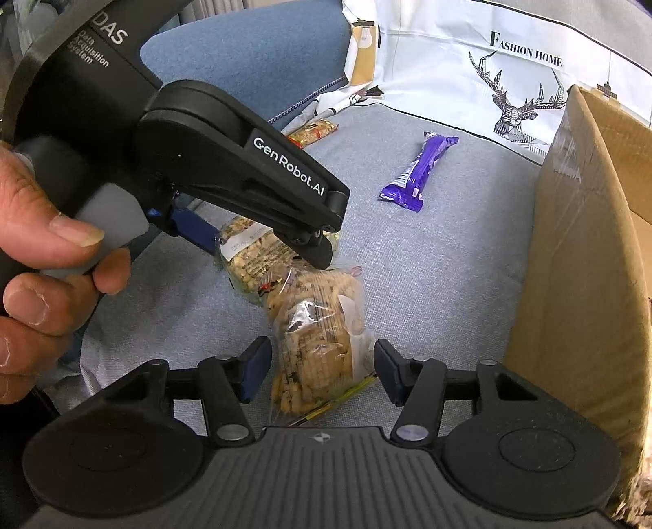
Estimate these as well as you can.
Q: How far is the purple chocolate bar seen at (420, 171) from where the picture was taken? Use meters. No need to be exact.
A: 0.26
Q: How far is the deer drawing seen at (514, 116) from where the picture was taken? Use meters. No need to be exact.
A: 0.37
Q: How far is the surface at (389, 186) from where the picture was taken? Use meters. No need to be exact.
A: 0.26
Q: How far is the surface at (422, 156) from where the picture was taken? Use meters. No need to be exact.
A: 0.26
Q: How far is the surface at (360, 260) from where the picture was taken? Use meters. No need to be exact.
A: 0.23
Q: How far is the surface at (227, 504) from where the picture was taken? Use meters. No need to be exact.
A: 0.04
